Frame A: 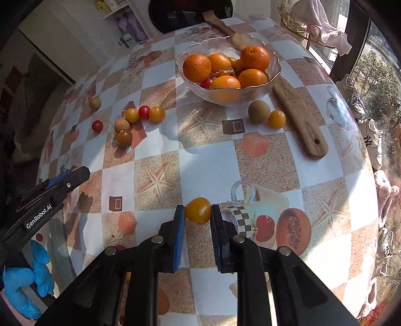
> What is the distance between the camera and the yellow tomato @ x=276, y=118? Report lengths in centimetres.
14.4 centimeters
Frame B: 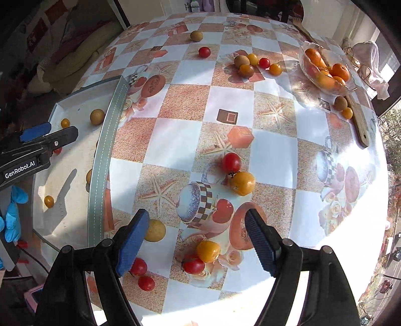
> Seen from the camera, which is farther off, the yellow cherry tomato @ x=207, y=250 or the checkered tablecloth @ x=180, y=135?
the checkered tablecloth
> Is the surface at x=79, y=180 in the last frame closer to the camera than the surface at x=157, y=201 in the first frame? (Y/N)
N
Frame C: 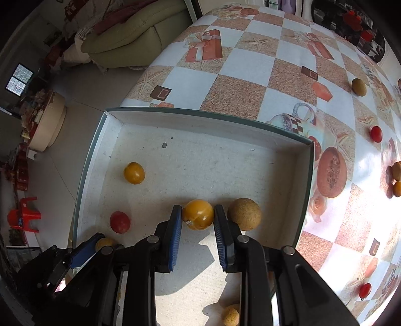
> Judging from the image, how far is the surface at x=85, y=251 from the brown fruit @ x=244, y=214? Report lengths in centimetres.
16.5 centimeters
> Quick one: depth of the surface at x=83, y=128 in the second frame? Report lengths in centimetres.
22.0 centimeters
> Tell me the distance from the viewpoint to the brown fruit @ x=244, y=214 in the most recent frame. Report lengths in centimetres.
10.3 centimeters
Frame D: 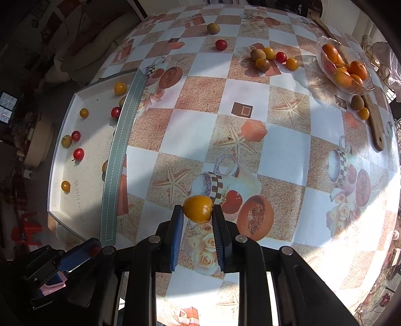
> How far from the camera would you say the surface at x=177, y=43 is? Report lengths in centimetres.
24.5 centimeters
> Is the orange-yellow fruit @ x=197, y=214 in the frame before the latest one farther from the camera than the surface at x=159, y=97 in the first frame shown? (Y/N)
N
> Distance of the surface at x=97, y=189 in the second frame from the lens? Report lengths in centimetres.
16.9 centimeters
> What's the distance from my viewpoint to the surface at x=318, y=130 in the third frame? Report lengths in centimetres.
12.2 centimeters
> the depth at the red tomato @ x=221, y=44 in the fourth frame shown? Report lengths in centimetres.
19.7 centimeters
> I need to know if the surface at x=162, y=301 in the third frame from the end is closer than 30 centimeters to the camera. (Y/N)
Y
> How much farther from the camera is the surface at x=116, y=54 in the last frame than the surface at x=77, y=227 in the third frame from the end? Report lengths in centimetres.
11.6 centimeters
